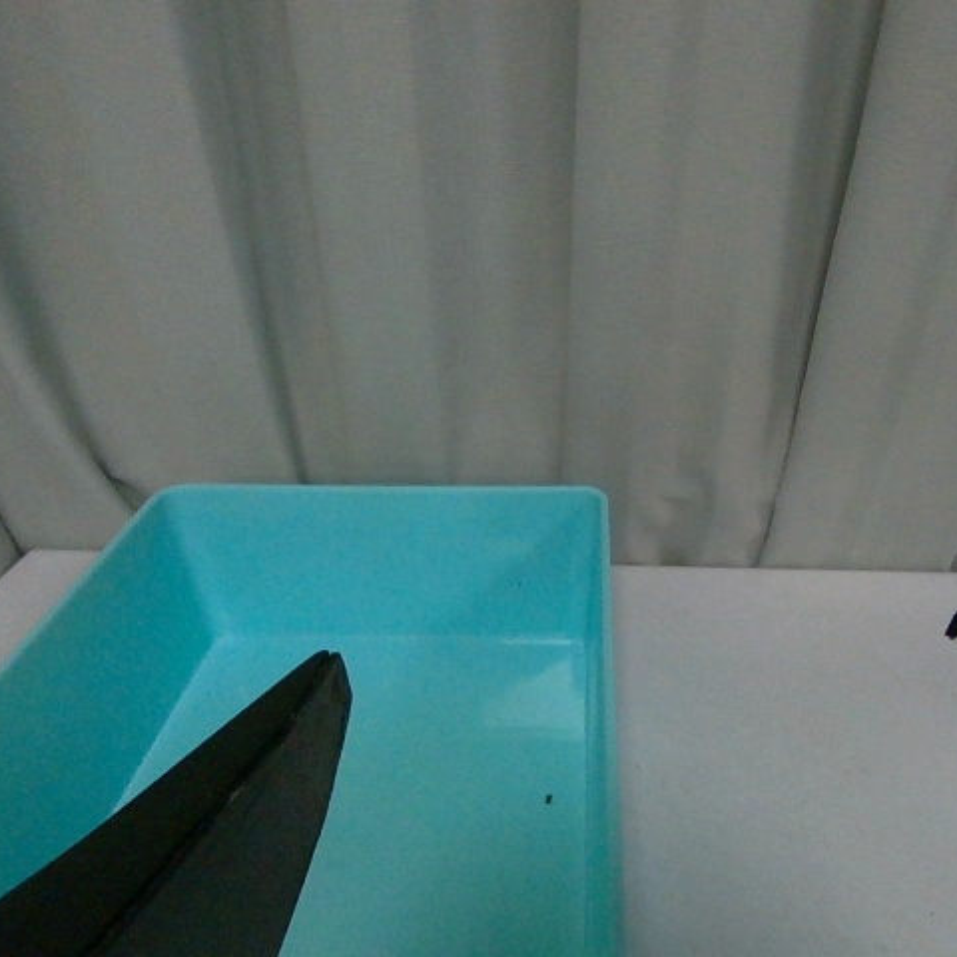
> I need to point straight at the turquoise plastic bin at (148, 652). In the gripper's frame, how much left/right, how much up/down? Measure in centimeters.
left 22.9 centimeters and down 20.3 centimeters
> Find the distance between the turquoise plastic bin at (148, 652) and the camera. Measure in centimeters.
40.1 centimeters
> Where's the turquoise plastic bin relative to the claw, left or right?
left
